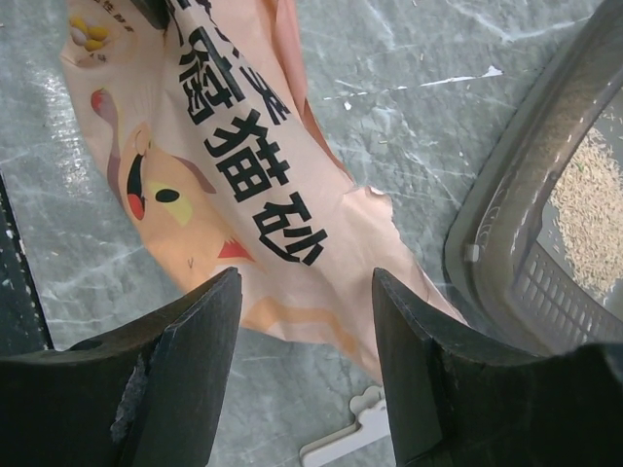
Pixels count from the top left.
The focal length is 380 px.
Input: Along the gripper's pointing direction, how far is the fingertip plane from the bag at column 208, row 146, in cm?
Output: 3.0 cm forward.
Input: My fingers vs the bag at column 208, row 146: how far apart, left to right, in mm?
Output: Roughly 35 mm to the left.
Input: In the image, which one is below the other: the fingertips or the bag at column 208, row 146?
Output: In the image, the fingertips are below the bag at column 208, row 146.
